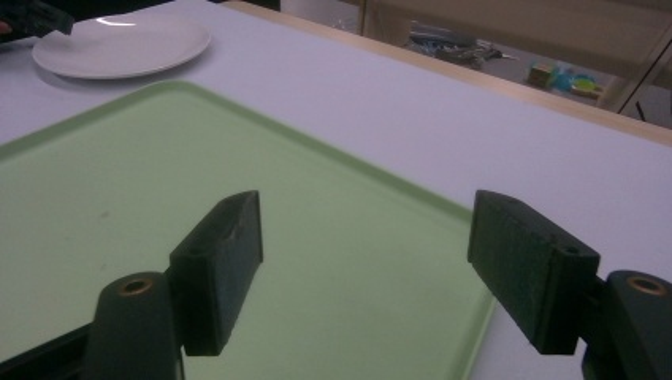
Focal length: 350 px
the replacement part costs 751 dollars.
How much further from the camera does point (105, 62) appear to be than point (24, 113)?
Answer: 8.4 cm
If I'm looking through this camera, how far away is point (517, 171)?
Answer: 31.4 cm
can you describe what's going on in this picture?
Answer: a robot gripper with two dark fingers is held over a light green tray on a pale table. a white plate sits near the far left corner, with another dark object at its edge. past the table's wooden edge there's some blurry clutter in the background.
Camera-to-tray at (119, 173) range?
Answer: 28.2 cm
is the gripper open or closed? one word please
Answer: open
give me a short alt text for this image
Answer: gripper above an empty green tray
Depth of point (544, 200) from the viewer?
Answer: 29.0 cm
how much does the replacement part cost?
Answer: 751 dollars
